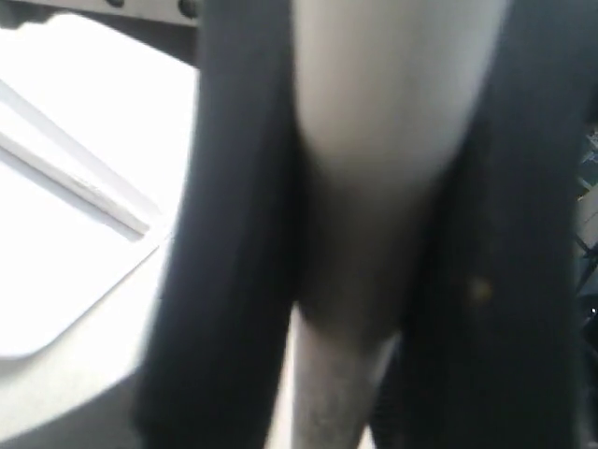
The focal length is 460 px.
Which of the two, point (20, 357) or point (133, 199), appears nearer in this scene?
point (20, 357)

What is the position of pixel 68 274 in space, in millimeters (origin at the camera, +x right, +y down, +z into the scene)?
(-171, 53, 346)

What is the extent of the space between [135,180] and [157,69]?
9.49 inches

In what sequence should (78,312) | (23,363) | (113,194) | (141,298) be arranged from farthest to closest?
1. (113,194)
2. (141,298)
3. (78,312)
4. (23,363)

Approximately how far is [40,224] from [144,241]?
8.1 centimetres

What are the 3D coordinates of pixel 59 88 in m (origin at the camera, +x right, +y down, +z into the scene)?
(-0.251, -0.121, 0.489)

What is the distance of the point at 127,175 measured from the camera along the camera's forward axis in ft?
1.45

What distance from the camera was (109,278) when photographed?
359mm

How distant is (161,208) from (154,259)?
57mm

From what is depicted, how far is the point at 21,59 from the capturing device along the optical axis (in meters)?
0.49

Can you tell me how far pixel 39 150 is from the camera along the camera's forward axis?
16.27 inches

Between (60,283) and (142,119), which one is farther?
(142,119)

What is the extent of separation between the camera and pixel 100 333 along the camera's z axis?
330mm

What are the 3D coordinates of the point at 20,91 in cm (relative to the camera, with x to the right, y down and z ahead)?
(-27.0, -10.9, 45.2)

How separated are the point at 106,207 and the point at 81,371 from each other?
0.497 ft

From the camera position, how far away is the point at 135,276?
15.00 inches

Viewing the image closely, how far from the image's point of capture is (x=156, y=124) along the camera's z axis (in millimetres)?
546

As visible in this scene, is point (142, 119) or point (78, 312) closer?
point (78, 312)

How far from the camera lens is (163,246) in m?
0.42

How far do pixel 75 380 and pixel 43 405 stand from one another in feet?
0.08

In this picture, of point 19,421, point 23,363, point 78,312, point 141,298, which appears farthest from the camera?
point 141,298

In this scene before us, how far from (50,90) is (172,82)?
18.3 centimetres

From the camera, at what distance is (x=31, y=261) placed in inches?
13.26
